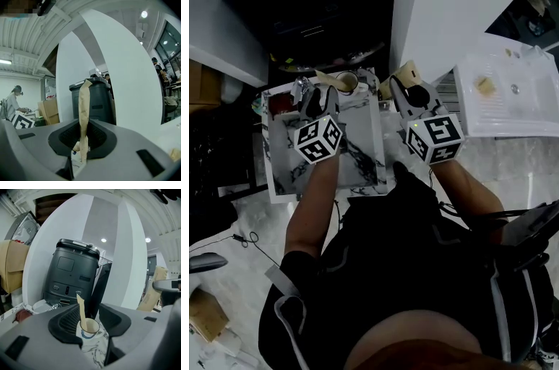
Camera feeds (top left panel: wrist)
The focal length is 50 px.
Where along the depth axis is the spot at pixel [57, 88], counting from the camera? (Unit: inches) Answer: 30.2in
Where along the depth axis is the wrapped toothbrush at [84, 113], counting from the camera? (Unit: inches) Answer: 3.4in
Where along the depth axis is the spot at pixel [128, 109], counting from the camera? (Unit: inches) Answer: 6.8in
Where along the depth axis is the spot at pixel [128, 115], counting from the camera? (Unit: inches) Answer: 6.7in
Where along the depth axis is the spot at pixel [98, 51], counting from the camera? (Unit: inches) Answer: 171.2in
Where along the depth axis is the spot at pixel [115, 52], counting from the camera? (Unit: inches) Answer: 8.0in
